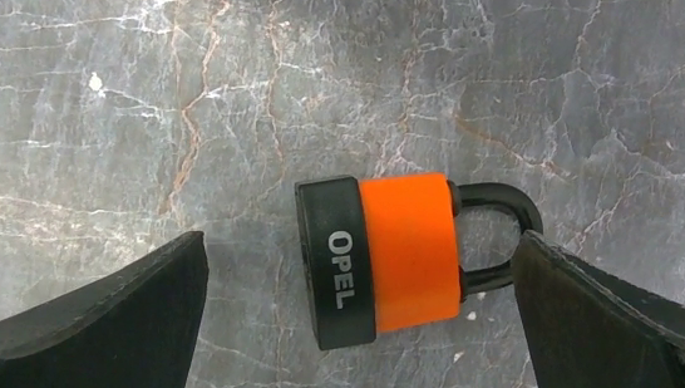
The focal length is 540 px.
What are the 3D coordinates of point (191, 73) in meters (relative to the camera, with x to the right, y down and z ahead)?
(-0.044, -0.035, 0.158)

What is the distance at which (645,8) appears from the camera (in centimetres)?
16.7

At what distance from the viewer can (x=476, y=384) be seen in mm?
173

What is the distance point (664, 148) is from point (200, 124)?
14.7 centimetres

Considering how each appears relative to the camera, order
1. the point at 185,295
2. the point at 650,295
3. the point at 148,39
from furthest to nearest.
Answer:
the point at 148,39
the point at 185,295
the point at 650,295

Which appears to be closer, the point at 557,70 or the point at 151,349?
the point at 151,349

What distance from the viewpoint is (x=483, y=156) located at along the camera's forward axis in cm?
16.7

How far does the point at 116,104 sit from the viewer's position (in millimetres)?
157

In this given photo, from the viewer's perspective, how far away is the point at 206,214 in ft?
0.530

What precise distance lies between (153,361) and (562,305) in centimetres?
8.4

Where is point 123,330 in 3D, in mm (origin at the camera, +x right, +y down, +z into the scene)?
(-39, 24, 99)

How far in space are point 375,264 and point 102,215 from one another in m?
0.081

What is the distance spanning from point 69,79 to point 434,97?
0.106 metres

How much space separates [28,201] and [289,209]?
7.4cm

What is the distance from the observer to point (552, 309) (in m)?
0.117

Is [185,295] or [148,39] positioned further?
[148,39]

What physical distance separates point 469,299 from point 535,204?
37mm

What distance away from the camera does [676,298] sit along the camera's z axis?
176 mm

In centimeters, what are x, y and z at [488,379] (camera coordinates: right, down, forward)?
(4.7, 5.9, 17.3)

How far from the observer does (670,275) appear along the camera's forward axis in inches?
6.91

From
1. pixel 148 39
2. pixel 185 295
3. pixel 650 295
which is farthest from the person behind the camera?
pixel 148 39

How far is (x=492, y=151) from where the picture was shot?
167 mm
